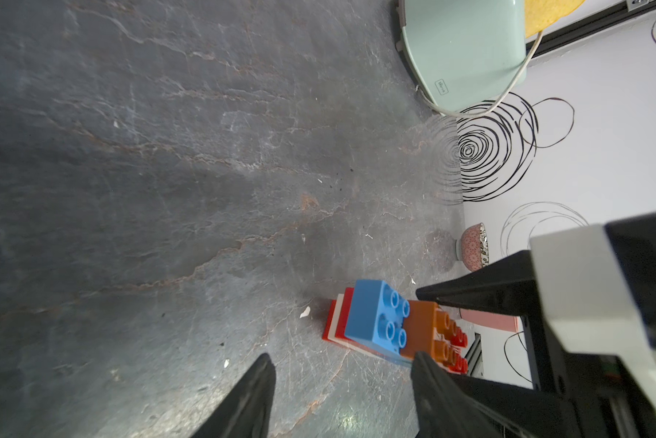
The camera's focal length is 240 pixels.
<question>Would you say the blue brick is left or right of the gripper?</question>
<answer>Relative to the end effector, the blue brick falls on the right.</answer>
